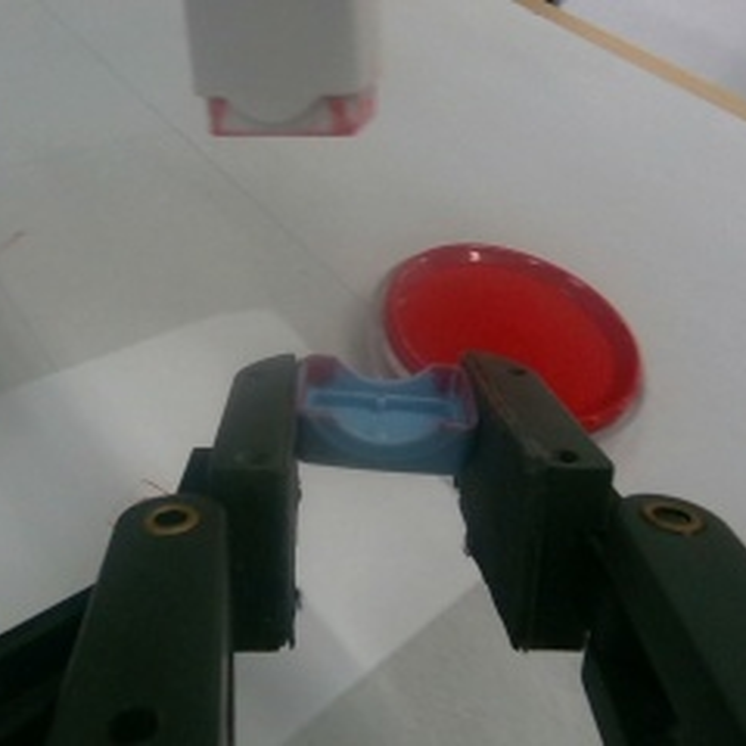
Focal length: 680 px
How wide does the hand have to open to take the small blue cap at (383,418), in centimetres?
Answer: Best guess: 1.1 centimetres.
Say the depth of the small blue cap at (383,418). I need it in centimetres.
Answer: Roughly 8.4 centimetres from the viewpoint.
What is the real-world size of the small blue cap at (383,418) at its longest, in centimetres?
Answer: 2.3 centimetres, roughly.
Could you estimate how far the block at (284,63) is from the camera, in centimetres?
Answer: Looks like 9.1 centimetres.
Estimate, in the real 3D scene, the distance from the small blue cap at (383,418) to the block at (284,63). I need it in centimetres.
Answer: I'd say 5.0 centimetres.
